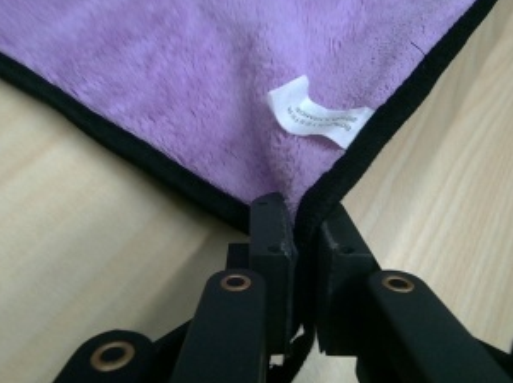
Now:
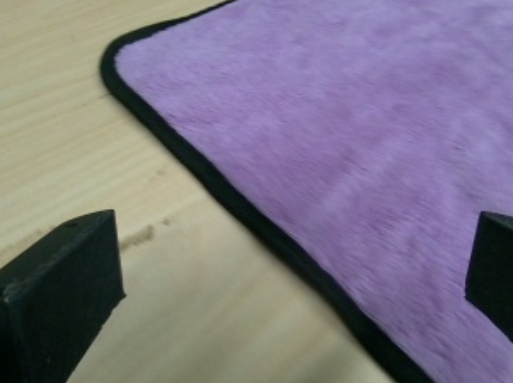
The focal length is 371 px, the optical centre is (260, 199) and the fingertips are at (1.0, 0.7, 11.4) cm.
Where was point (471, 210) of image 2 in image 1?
[213, 27]
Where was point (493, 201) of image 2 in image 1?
[235, 19]
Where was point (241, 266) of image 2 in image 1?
out of view
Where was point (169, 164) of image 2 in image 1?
out of view
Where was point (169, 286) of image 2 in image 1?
out of view
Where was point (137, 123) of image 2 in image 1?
out of view
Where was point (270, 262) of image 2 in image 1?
out of view
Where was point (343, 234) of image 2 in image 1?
[74, 49]
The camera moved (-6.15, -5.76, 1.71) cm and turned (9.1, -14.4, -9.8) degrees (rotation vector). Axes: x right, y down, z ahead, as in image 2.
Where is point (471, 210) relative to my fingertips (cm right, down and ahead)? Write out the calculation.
In image 1: (213, 27)
Lens distortion: small
Corrected for the turn = (213, 27) rotated by (-9.1, 14.4, 9.8) degrees = (330, 96)
Disparity in x = 330 − 471 = -141 px
Pixels from centre = 330 − 260 = 70 px
Depth = (focal length × move right − pixels from centre × move ahead) / disparity = (371 × (-6.15) − 70 × 1.71) / (-141) = (-2281.65 − 119.7) / (-141) = -2401.35 / (-141) = 17.0 cm
Right of the camera = (x − centre x) × depth / focal length = (471 − 260) × 17.0 / 371 = 9.7 cm
Down from the camera = (y − centre y) × depth / focal length = (210 − 199) × 17.0 / 371 = 0.5 cm
Offset = (right, down, depth) − fingertips = (9.7, 0.5, 17.0) − (1.0, 0.7, 11.4) = (8.7, -0.2, 5.6) cm
Is that point where the fingertips would close? no
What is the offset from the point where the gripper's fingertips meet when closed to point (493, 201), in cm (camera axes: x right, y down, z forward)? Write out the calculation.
In image 1: (235, 19)
Lens distortion: small
Corrected for the turn = (235, 19) rotated by (-9.1, 14.4, 9.8) degrees = (353, 90)
Disparity in x = 353 − 493 = -140 px
Pixels from centre = 353 − 260 = 93 px
Depth = (focal length × move right − pixels from centre × move ahead) / disparity = (371 × (-6.15) − 93 × 1.71) / (-140) = (-2281.65 − 159.03) / (-140) = -2440.68 / (-140) = 17.4 cm
Right of the camera = (x − centre x) × depth / focal length = (493 − 260) × 17.4 / 371 = 10.9 cm
Down from the camera = (y − centre y) × depth / focal length = (201 − 199) × 17.4 / 371 = 0.1 cm
Offset = (right, down, depth) − fingertips = (10.9, 0.1, 17.4) − (1.0, 0.7, 11.4) = (9.9, -0.6, 6.0) cm
Is that point where the fingertips would close? no
